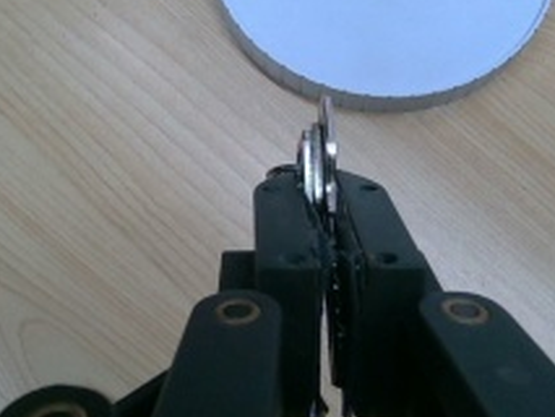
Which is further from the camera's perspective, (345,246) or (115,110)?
(115,110)

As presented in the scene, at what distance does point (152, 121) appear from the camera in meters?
0.265

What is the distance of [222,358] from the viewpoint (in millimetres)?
64

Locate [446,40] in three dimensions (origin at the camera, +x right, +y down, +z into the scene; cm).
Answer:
(7.9, -7.8, 26.2)

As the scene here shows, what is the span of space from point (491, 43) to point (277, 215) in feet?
0.691

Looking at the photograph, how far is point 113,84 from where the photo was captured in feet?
0.884

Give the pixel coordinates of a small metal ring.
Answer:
[316, 152]

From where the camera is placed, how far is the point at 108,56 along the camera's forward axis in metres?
0.273

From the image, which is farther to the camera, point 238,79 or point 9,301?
point 238,79

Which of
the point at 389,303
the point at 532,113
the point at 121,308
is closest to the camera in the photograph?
the point at 389,303

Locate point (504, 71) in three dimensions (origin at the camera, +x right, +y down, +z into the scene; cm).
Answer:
(10.8, -6.6, 27.0)

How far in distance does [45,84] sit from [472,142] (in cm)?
20.4

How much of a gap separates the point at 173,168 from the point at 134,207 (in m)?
0.025

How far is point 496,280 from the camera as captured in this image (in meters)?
0.245

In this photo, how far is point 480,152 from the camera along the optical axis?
0.260 metres

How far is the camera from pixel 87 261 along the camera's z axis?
0.249 meters

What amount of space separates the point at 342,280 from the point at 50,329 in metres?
0.192

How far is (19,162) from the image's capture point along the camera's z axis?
26.0cm
